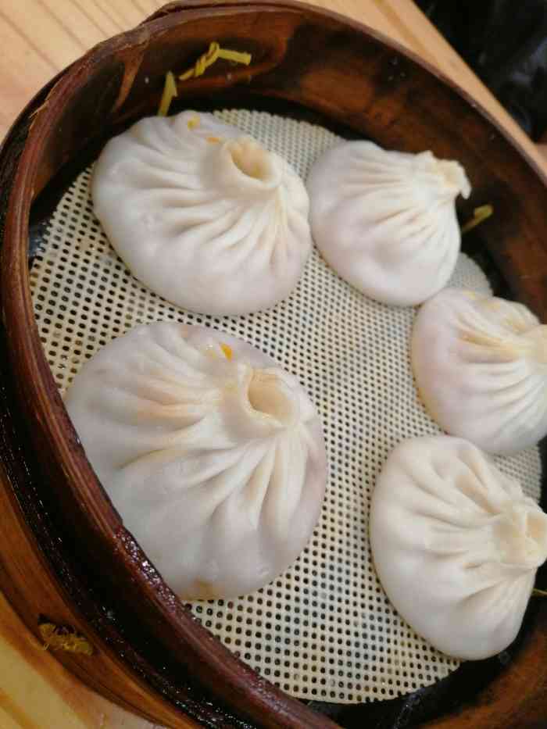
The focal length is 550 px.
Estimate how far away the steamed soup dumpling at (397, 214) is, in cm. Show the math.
Endpoints: (387, 150), (387, 305)
Actual span ≈ 5.2 cm
Span in pixels = 305 - 150 = 155 px
Distance = focal length × actual span / span in pixels = 550 × 5.2 / 155 = 18.5 cm
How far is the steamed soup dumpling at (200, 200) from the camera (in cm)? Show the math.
Endpoints: (92, 209), (308, 209)
Actual span ≈ 5.9 cm
Span in pixels = 308 - 92 = 216 px
Distance = focal length × actual span / span in pixels = 550 × 5.9 / 216 = 15.0 cm
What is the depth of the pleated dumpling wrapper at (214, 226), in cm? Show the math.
Endpoints: (92, 209), (309, 209)
Actual span ≈ 5.9 cm
Span in pixels = 309 - 92 = 217 px
Distance = focal length × actual span / span in pixels = 550 × 5.9 / 217 = 15.0 cm
